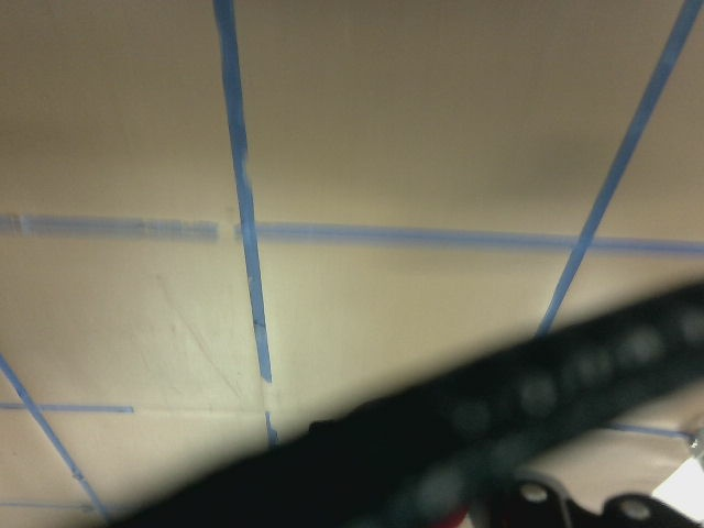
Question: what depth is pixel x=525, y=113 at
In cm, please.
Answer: From the lens, pixel x=525, y=113 is about 29.8 cm away.

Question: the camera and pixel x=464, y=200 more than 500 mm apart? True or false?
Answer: False

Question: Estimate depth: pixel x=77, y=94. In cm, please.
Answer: The distance from the camera to pixel x=77, y=94 is 28.9 cm.

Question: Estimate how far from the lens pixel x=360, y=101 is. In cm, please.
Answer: The camera is separated from pixel x=360, y=101 by 29.2 cm.

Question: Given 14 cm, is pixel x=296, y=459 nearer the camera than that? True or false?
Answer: True

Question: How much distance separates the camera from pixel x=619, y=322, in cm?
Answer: Pixel x=619, y=322 is at a depth of 11.9 cm.

